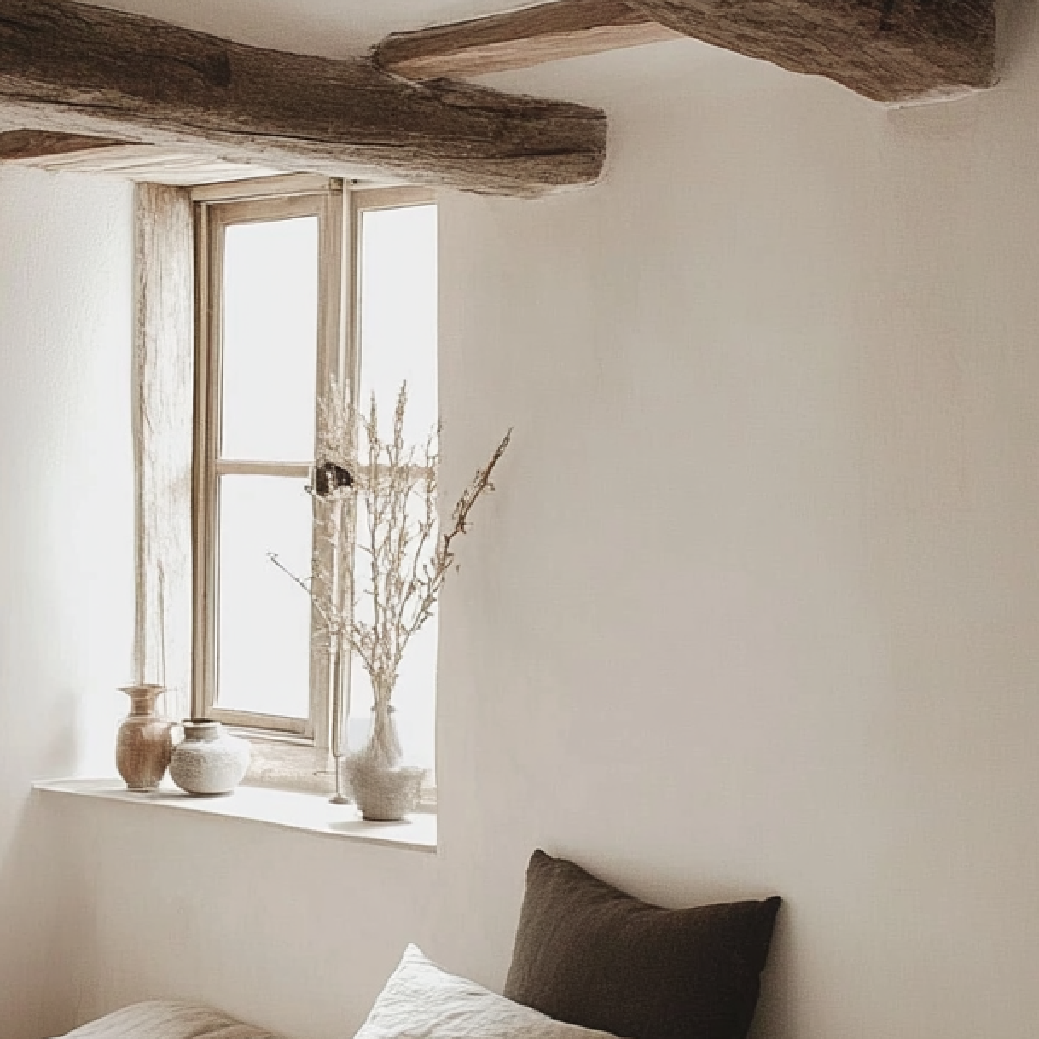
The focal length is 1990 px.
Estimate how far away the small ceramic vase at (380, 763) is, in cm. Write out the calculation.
Edges: (372, 710), (420, 799)
True size: about 22.9 cm
Size in pixels = sqrt((420 - 372)^2 + (799 - 710)^2) = 101 px
Depth = focal length * true size / size in pixels = 1990 * 22.9 / 101 = 451.2 cm
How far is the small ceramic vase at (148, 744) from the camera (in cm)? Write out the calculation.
Edges: (144, 682), (144, 792)
True size: about 27.8 cm
Size in pixels = 792 - 682 = 110 px
Depth = focal length * true size / size in pixels = 1990 * 27.8 / 110 = 502.9 cm
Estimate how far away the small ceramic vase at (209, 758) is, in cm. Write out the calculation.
Edges: (170, 757), (250, 757)
True size: about 20.1 cm
Size in pixels = 250 - 170 = 80 px
Depth = focal length * true size / size in pixels = 1990 * 20.1 / 80 = 500.0 cm
